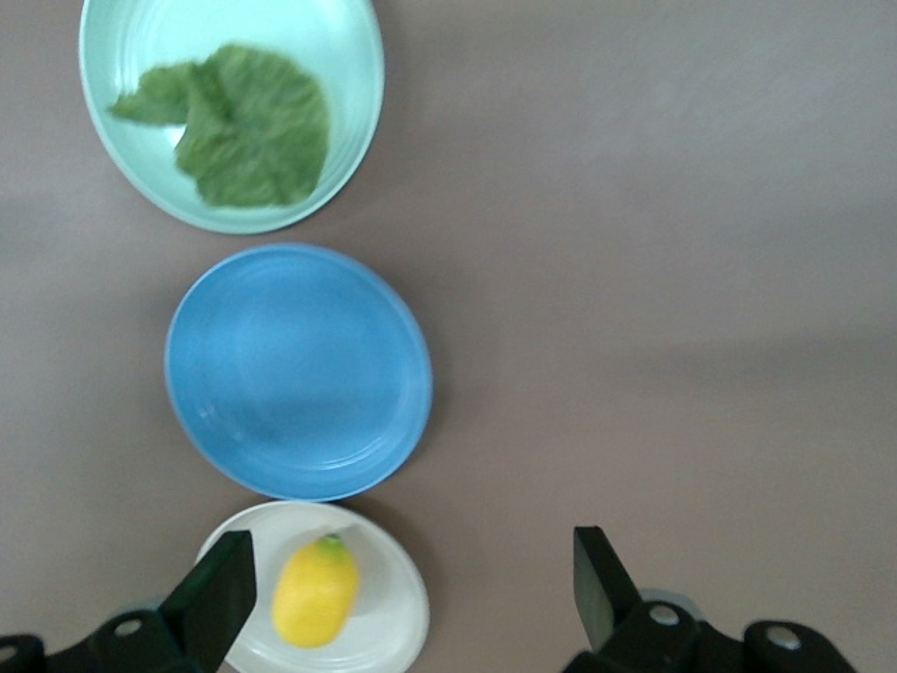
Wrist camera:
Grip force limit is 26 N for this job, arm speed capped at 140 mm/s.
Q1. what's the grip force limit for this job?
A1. The grip force limit is 26 N.

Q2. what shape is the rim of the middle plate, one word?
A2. round

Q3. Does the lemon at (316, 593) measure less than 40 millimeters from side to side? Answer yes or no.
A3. no

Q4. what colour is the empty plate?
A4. blue

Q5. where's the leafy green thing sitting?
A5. It's on the mint green plate at the top left.

